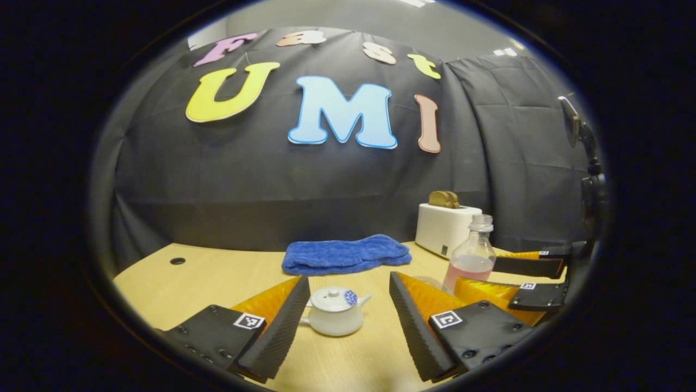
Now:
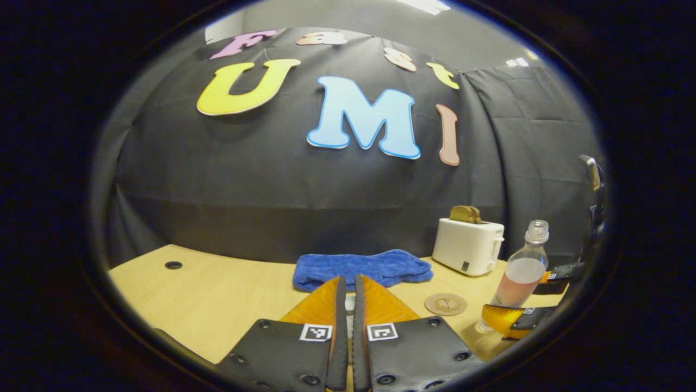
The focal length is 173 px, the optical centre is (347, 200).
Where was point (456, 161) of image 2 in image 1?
[436, 149]
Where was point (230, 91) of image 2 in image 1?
[216, 98]
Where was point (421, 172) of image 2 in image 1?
[400, 160]
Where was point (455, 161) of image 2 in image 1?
[436, 148]
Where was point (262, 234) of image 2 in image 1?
[254, 226]
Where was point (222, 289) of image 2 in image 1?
[222, 277]
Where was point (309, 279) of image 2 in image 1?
[295, 263]
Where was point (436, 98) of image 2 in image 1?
[415, 89]
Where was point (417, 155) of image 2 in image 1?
[394, 145]
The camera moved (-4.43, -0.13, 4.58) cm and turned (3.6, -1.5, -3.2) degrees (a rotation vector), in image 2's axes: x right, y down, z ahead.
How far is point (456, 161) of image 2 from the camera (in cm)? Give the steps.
Match in image 1: (436, 149)
Lens distortion: too large to triangulate
Depth by eye ≈ 63.0 cm
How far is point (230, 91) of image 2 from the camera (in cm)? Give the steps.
Match in image 1: (216, 98)
Lens distortion: too large to triangulate
Depth by eye ≈ 36.5 cm
